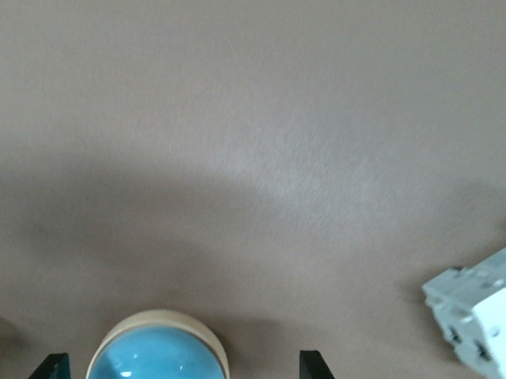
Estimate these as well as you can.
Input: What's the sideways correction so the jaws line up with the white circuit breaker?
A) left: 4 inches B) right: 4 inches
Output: B)
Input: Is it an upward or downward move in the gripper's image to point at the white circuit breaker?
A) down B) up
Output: B)
